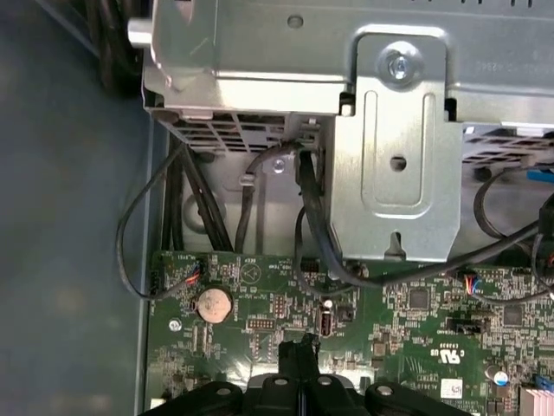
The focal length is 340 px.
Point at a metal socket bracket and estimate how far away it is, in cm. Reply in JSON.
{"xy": [396, 155], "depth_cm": 12.7}
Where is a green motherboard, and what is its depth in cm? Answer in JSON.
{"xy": [421, 335], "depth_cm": 20.8}
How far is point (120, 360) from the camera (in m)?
0.179
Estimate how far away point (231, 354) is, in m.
0.207
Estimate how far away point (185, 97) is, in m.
0.130
